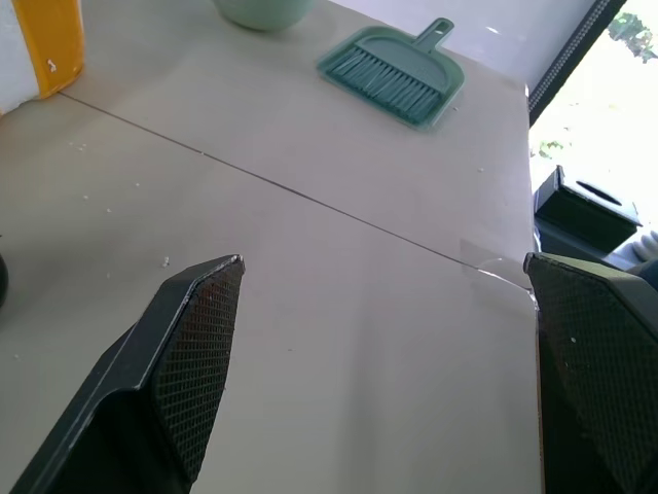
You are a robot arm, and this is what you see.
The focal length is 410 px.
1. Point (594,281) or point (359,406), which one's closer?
Point (594,281) is closer to the camera.
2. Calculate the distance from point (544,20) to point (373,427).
It's about 35 inches.
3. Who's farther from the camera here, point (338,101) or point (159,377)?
Looks like point (338,101).
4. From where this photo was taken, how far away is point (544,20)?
It's 31 inches away.
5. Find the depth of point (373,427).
Maybe 9 inches.
